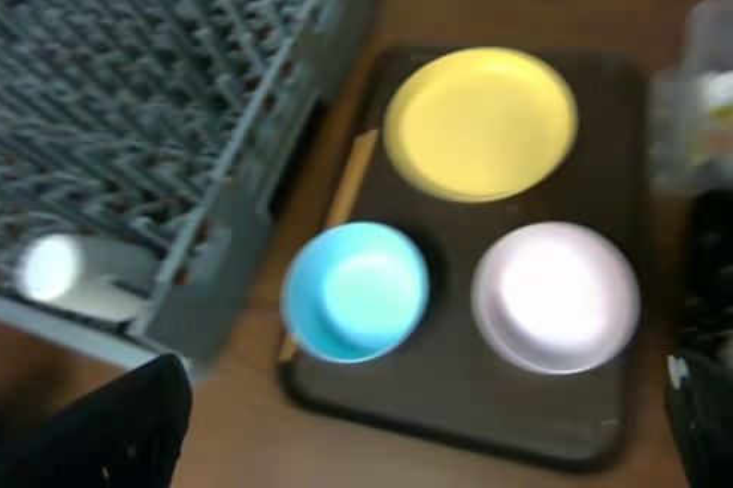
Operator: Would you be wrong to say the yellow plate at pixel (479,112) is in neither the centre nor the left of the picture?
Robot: no
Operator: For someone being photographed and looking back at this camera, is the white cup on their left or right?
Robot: right
